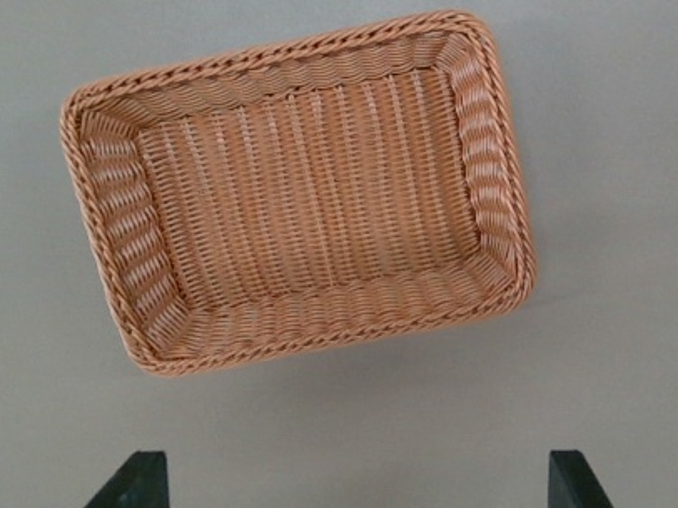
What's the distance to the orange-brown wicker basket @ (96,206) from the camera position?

Measured from the camera, the orange-brown wicker basket @ (96,206) is 52.7 centimetres away.

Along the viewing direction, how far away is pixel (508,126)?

The estimated depth of pixel (508,126) from the camera is 48.5 centimetres.

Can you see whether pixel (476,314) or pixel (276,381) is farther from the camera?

Out of pixel (476,314) and pixel (276,381), the one further from the camera is pixel (276,381).

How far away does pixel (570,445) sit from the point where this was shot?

The camera is separated from pixel (570,445) by 60.0 centimetres.

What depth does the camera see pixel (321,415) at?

Pixel (321,415) appears at a camera distance of 61.1 centimetres.

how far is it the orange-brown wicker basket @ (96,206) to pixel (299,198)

Between the orange-brown wicker basket @ (96,206) and pixel (299,198), the distance is 16.2 centimetres.

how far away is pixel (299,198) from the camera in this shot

In this image, the depth of pixel (299,198) is roughly 56.6 centimetres.

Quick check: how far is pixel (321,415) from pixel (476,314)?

The estimated distance from pixel (476,314) to pixel (321,415) is 18.4 centimetres.

